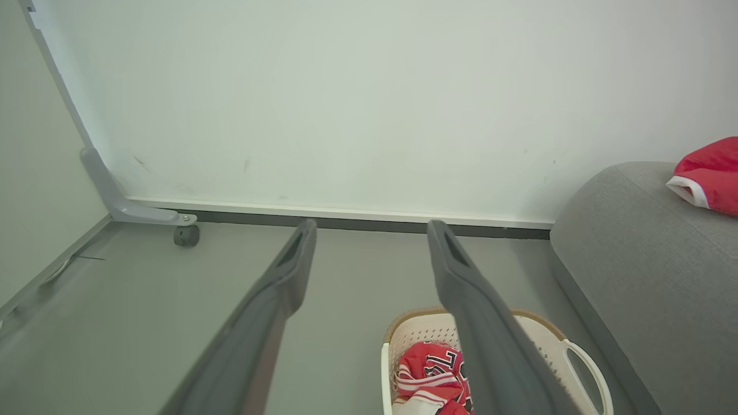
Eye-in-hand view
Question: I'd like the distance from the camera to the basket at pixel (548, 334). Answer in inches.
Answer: 17.5 in

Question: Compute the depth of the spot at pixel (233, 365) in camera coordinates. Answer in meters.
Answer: 0.060 m

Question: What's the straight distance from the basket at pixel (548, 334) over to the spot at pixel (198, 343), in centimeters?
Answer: 62.1 cm

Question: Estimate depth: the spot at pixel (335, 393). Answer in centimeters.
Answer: 47.4 cm

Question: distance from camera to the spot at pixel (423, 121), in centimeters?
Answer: 61.8 cm

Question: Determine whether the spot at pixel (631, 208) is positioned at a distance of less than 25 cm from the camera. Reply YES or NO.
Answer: NO

